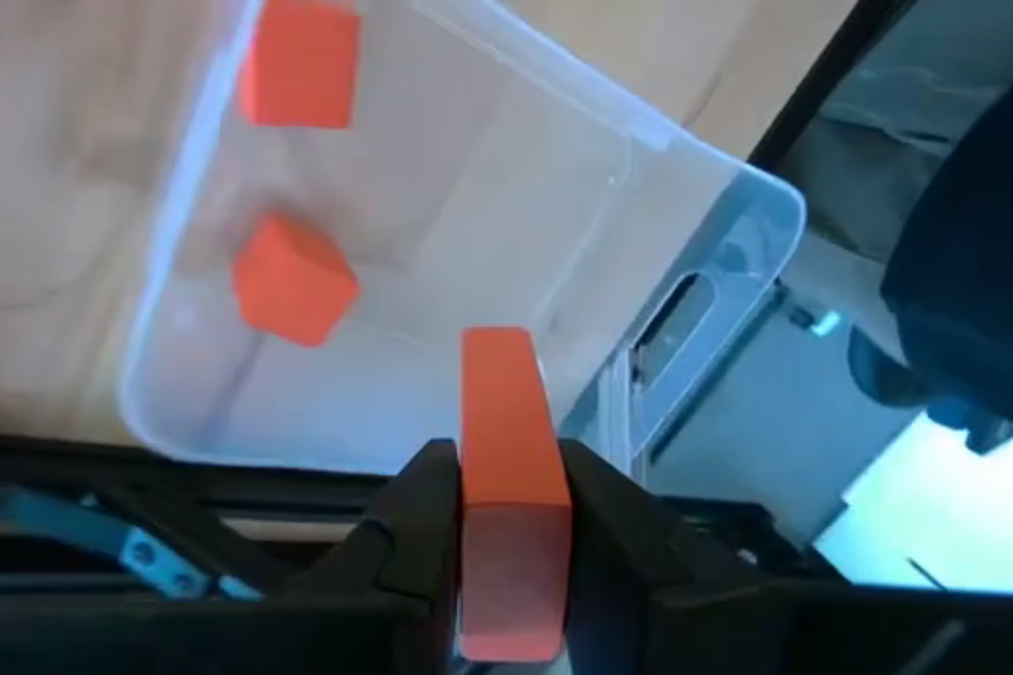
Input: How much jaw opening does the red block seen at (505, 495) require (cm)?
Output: 1.4
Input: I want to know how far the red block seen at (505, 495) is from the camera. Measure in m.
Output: 0.082
